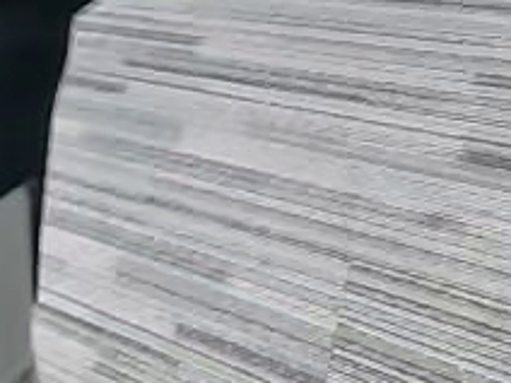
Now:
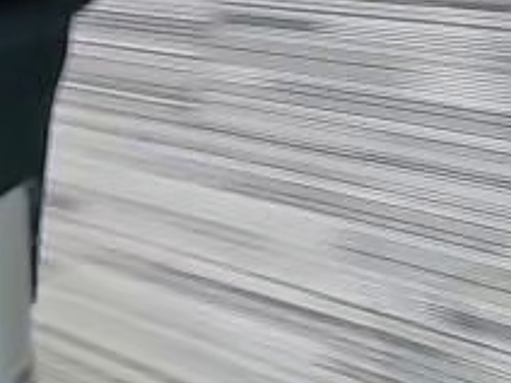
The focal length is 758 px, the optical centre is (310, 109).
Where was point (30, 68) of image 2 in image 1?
on the gripper
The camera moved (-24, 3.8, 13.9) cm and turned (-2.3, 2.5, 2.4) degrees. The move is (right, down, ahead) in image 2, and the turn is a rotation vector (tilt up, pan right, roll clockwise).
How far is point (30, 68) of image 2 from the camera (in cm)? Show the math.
Same point in image 1: it moves with the camera, so can't triangulate
Estimated depth: about 6.2 cm
